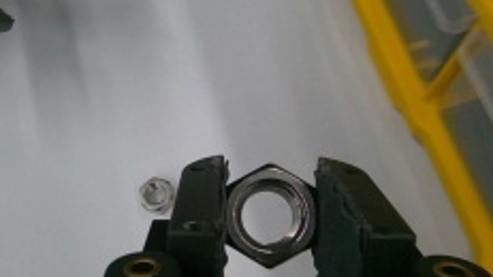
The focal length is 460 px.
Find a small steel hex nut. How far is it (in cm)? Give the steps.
Position in the image: (269, 180)
Edge pixels: (271, 165), (271, 267)
Apparent size = 267 - 165 = 102 px
Actual size ≈ 2.1 cm
Distance from the camera = focal length * actual size / apparent size = 460 * 2.1 / 102 = 9.5 cm
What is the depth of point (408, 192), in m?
0.305
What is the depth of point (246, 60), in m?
0.347
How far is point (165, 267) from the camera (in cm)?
6.9
